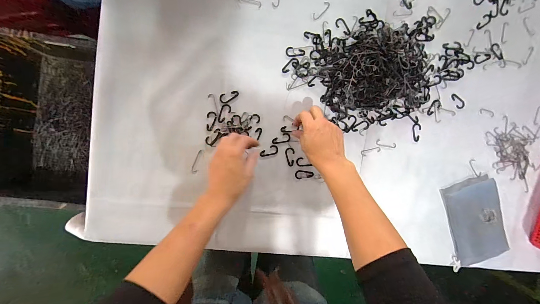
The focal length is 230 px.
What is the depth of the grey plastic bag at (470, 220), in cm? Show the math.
Endpoints: (466, 179), (485, 260)
Real size ≈ 17.5 cm
Size in pixels = √((485 - 466)² + (260 - 179)²) = 83 px
Distance from the camera = focal length × real size / size in pixels = 230 × 17.5 / 83 = 48.5 cm
